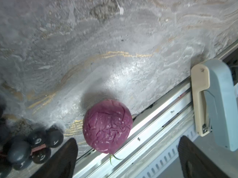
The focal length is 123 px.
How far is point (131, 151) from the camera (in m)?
0.215
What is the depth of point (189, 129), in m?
0.262
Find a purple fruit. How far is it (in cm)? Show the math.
Position in the image: (107, 127)
Opposite edges: (85, 114), (128, 136)
Size in pixels = √((128 - 85)² + (136 - 114)²) = 48 px
Physical size ≈ 5.3 cm
Distance = focal length · physical size / size in pixels = 123 · 5.3 / 48 = 13.6 cm
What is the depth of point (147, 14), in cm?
17.4
